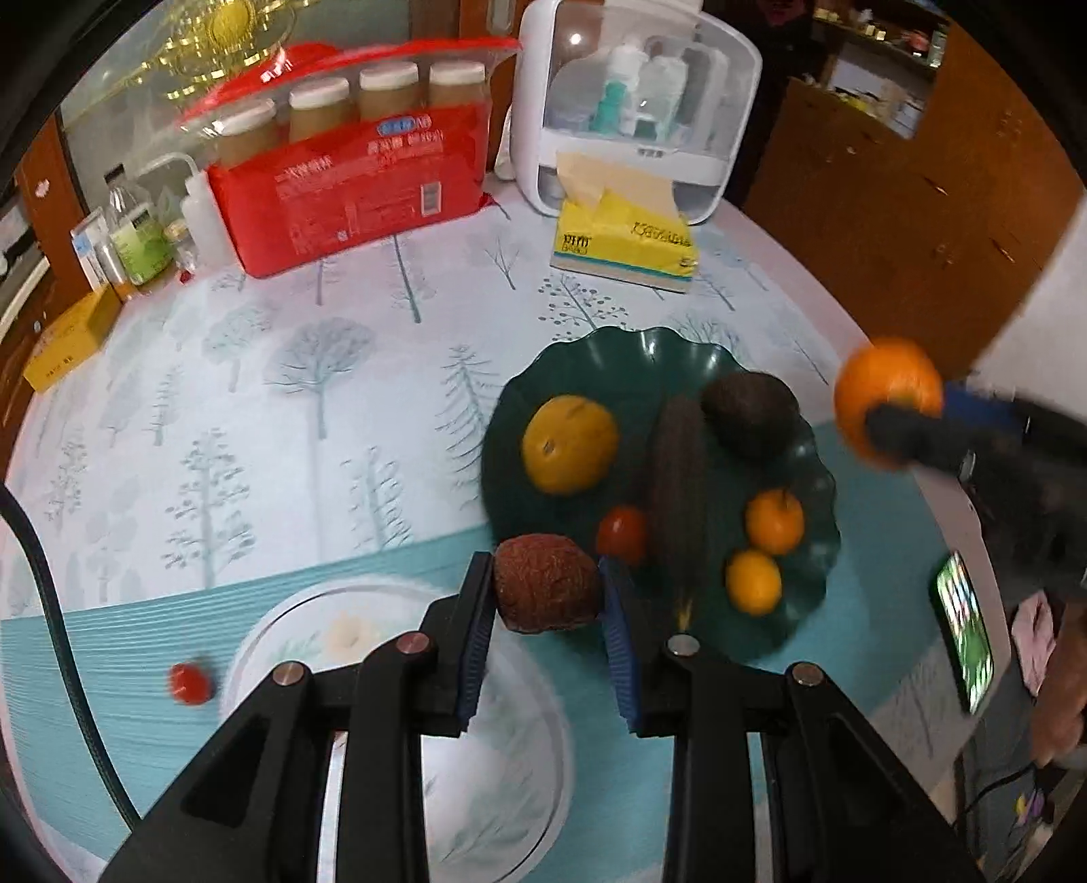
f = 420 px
1. In a Ken Burns effect going from the long dark fruit at 675,495 to the red package, does the view drift right or left?
left
2. Which has fewer pixel columns between it and the image's left edge: the avocado or the yellow-orange citrus?
the yellow-orange citrus
3. If the red package got shoved away from the small tomato at 622,534, would it move to the right from the camera's view?
no
